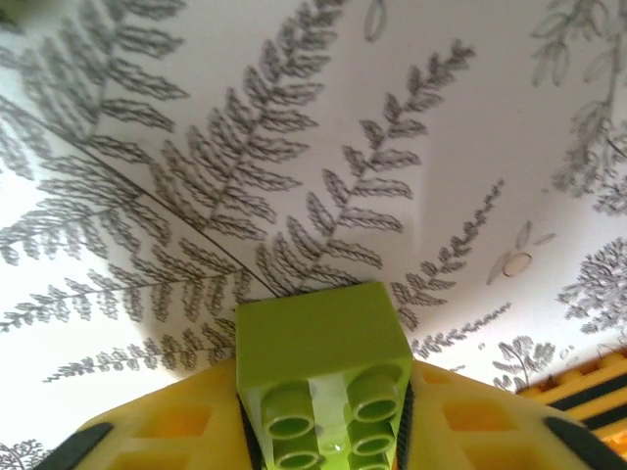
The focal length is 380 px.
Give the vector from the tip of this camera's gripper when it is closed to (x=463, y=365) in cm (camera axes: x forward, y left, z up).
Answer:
(2.5, -4.4, -0.6)

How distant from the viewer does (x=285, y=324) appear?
0.076 m

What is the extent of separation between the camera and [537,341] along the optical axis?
11.9 centimetres

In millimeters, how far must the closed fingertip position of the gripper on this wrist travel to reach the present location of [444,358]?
41

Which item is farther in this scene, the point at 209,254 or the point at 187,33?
the point at 209,254

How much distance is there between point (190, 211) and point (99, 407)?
0.062m

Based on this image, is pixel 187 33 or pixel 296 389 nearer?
pixel 187 33

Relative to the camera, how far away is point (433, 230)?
78mm

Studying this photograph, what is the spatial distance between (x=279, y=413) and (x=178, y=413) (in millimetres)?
19

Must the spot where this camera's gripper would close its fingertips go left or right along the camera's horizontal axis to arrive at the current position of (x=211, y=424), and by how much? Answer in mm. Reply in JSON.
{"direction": "left", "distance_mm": 19}

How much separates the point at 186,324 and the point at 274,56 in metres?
0.056

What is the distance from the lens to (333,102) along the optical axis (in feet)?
0.186

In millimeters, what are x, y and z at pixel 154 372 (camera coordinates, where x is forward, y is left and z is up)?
(87, 37, -32)

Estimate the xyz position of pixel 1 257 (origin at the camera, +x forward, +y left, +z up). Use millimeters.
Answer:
(60, 50, -3)

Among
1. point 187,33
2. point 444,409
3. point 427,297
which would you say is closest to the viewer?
point 187,33

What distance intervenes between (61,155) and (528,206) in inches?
3.33

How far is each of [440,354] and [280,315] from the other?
2.28 inches

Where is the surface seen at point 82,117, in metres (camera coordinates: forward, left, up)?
(0.050, 0.031, 0.016)

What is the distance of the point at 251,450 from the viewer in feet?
0.232

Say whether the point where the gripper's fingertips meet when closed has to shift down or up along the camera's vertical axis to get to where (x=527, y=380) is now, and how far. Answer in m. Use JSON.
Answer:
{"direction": "down", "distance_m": 0.018}

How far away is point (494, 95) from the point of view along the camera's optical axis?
2.43 inches

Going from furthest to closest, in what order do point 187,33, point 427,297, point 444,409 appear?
1. point 427,297
2. point 444,409
3. point 187,33

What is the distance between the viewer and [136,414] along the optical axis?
64 millimetres

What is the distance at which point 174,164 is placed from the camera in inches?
2.25

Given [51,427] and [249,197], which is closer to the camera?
[249,197]

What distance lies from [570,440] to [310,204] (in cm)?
5.4

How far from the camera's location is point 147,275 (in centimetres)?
6.9
